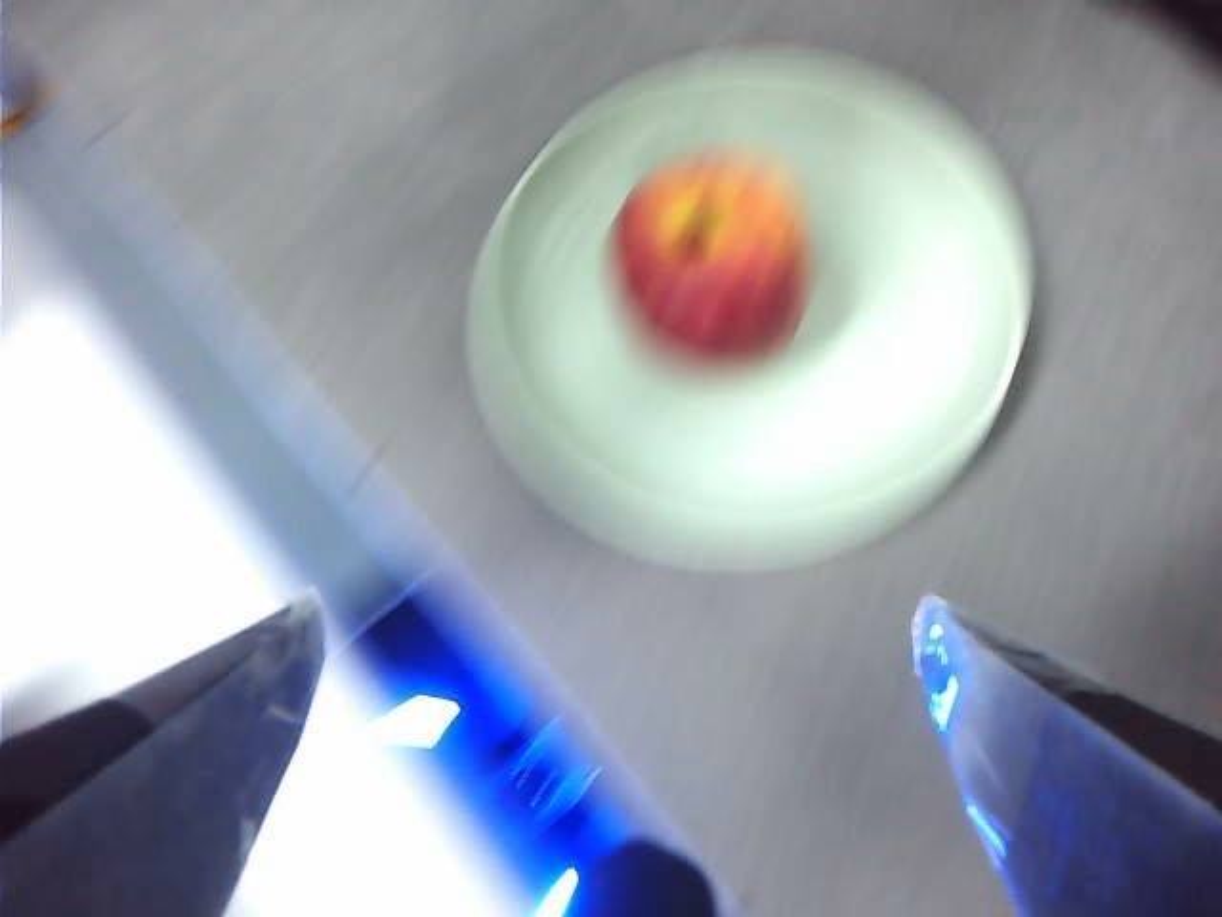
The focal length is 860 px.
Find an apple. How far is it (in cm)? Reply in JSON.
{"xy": [711, 237], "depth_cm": 29.1}
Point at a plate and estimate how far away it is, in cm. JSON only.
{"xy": [778, 459], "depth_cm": 32.1}
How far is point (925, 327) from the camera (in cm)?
32.3
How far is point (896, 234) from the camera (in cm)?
33.6
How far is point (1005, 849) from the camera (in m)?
0.084
